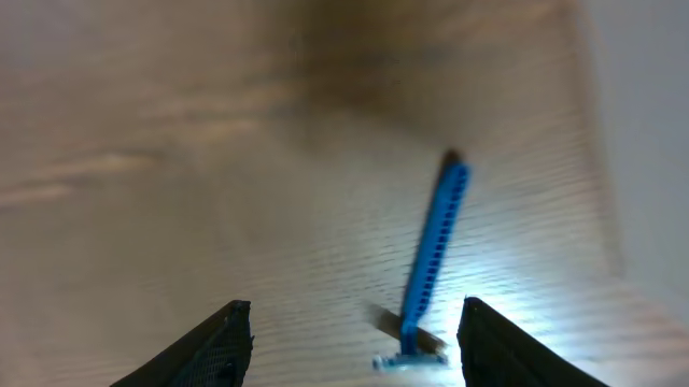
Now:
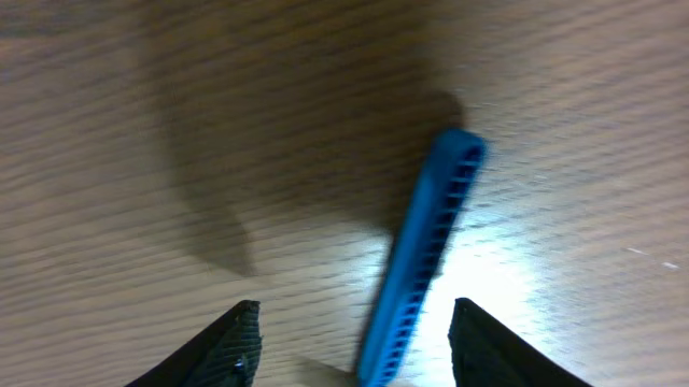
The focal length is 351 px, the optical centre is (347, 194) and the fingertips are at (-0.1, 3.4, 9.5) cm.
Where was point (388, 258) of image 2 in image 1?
[421, 237]
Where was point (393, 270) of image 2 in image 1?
[423, 246]
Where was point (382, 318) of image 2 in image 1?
[417, 277]
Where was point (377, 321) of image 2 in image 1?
[414, 279]
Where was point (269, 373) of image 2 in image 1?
[349, 312]
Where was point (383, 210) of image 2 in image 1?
[418, 207]
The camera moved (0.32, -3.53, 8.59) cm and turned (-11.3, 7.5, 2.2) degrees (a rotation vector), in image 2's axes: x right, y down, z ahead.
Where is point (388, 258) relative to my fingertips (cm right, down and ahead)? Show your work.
Match in image 1: (421, 237)
Lens distortion: small
Corrected for the turn = (421, 237) rotated by (11.3, -7.5, -2.2) degrees = (374, 165)
Disparity in y = 165 - 258 = -93 px
Pixels from centre = 165 - 194 = -29 px
Depth = (focal length * move down - pixels from centre * move ahead) / disparity = (351 * (-3.53) - (-29) * 8.59) / (-93) = (-1239.03 - (-249.11)) / (-93) = -989.92 / (-93) = 10.6 cm
Right of the camera = (x - centre x) * depth / focal length = (388 - 347) * 10.6 / 351 = 1.2 cm
Down from the camera = (y - centre y) * depth / focal length = (258 - 194) * 10.6 / 351 = 1.9 cm
Offset = (right, down, depth) - fingertips = (1.2, 1.9, 10.6) - (-0.1, 3.4, 9.5) = (1.3, -1.5, 1.1) cm
If I closed now, would that point be between the fingertips? no
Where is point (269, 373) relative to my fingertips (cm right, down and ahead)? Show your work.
Match in image 1: (349, 312)
Lens distortion: small
Corrected for the turn = (349, 312) rotated by (11.3, -7.5, -2.2) degrees = (307, 240)
Disparity in y = 240 - 373 = -133 px
Pixels from centre = 240 - 194 = 46 px
Depth = (focal length * move down - pixels from centre * move ahead) / disparity = (351 * (-3.53) - 46 * 8.59) / (-133) = (-1239.03 - 395.14) / (-133) = -1634.17 / (-133) = 12.3 cm
Right of the camera = (x - centre x) * depth / focal length = (269 - 347) * 12.3 / 351 = -2.7 cm
Down from the camera = (y - centre y) * depth / focal length = (373 - 194) * 12.3 / 351 = 6.3 cm
Offset = (right, down, depth) - fingertips = (-2.7, 6.3, 12.3) - (-0.1, 3.4, 9.5) = (-2.6, 2.9, 2.8) cm
If I closed now, would that point be between the fingertips? no
